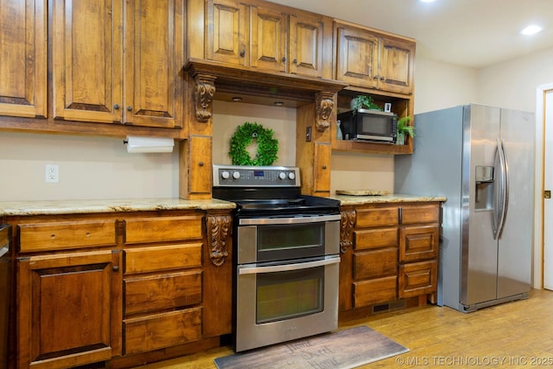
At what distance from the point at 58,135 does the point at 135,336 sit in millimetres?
1410

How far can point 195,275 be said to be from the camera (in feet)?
6.96

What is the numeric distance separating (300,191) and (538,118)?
270 cm

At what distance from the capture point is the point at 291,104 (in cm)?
296

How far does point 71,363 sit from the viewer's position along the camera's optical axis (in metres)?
1.84

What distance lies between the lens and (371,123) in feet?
10.1

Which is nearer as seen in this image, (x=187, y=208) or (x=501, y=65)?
(x=187, y=208)

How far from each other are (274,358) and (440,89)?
3432 millimetres

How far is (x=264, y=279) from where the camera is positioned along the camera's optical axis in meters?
2.23

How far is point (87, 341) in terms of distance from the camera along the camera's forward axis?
1873mm

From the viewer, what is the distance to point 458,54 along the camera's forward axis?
3.74 meters

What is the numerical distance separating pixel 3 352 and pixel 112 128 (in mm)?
1322

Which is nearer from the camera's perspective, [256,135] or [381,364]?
[381,364]

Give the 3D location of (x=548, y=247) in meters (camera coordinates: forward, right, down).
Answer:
(3.54, 2.79, 0.64)

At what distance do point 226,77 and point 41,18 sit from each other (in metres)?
1.11

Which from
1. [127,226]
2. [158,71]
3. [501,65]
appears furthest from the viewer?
[501,65]

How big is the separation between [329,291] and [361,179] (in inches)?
55.8

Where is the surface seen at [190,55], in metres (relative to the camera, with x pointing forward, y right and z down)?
(2.38, -0.59, -0.89)

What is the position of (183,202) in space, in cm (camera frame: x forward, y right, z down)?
(221, -60, 12)

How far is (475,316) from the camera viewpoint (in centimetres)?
284

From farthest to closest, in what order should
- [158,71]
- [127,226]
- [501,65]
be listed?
[501,65] → [158,71] → [127,226]

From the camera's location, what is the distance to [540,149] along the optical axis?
141 inches
